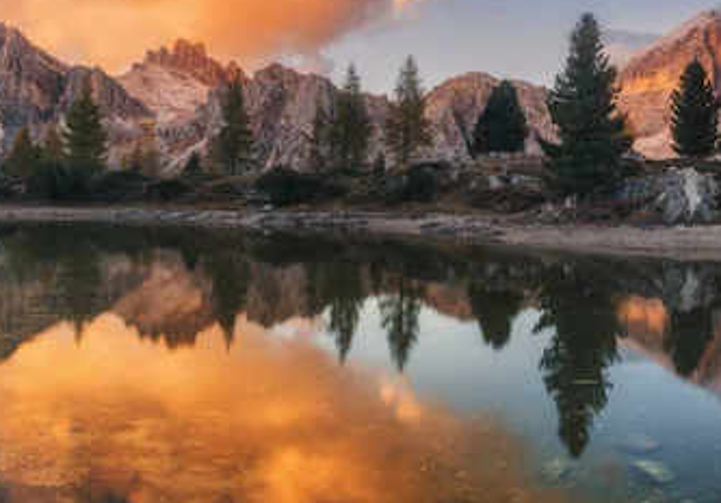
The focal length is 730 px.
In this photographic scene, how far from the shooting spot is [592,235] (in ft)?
208

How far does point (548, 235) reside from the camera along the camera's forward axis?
66291 mm

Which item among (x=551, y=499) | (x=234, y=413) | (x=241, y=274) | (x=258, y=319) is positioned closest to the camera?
(x=551, y=499)

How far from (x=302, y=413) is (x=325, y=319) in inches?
517

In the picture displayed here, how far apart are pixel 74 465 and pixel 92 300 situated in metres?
21.0

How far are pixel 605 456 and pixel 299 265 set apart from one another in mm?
36390

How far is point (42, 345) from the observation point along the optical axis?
24443mm

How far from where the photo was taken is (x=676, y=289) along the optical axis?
38.9m

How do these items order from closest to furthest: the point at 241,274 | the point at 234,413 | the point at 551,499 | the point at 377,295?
the point at 551,499, the point at 234,413, the point at 377,295, the point at 241,274

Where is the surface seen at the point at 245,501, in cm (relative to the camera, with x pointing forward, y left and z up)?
(1271, 196, -423)

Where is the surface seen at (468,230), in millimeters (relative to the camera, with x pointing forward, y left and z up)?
(73863, -10893, 2159)

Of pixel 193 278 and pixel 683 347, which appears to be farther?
pixel 193 278

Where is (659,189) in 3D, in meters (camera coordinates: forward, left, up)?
(69.44, -28.27, 5.93)

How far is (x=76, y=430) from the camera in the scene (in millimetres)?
16215

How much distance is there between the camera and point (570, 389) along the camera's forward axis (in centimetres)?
2032

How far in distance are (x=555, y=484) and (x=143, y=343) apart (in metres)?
16.0

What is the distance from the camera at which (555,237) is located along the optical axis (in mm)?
65061

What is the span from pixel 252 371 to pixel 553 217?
185ft

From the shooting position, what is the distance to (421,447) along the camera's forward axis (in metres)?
15.5

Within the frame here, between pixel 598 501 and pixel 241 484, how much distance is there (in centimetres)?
626

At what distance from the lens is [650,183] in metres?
71.6

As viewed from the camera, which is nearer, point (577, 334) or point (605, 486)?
point (605, 486)

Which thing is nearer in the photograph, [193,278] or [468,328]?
[468,328]
